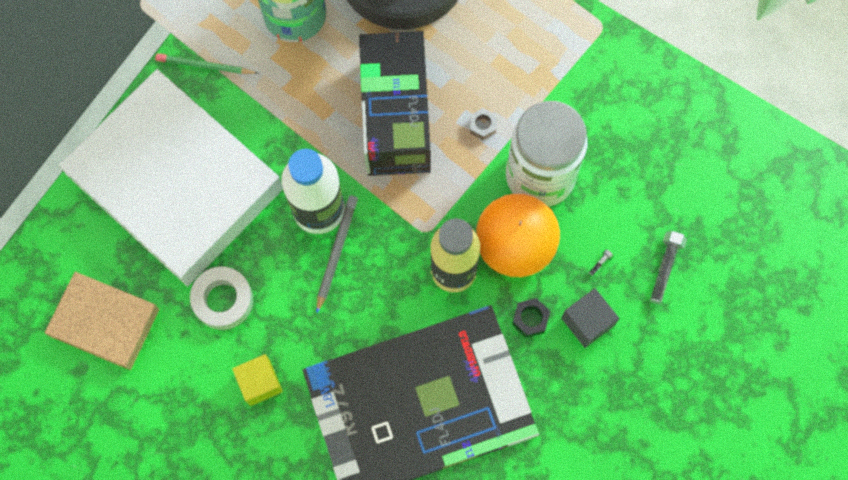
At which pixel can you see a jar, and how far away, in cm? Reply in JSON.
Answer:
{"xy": [546, 152], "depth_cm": 116.5}

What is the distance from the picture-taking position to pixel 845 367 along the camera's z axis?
1.24 m

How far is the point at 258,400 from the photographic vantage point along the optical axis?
122.3 centimetres

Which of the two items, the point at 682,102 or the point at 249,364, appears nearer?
the point at 249,364

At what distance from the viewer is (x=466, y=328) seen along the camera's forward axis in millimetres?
1234

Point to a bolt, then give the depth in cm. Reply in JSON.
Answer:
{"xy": [667, 264], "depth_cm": 124.9}

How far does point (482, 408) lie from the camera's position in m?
1.21

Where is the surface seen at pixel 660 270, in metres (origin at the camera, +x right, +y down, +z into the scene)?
(0.227, 0.029, 1.251)

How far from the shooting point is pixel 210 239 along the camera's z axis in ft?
4.05

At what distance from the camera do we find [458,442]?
1206mm

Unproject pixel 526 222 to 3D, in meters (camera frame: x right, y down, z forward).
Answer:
(0.094, -0.016, 1.201)

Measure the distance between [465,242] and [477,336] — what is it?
0.13 meters

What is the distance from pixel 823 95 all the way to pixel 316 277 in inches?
44.93

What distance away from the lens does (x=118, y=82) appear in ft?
6.90

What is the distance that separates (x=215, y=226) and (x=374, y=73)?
20.9 cm

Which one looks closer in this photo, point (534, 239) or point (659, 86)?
point (534, 239)

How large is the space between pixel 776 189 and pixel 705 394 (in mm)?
218

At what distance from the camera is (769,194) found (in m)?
1.28
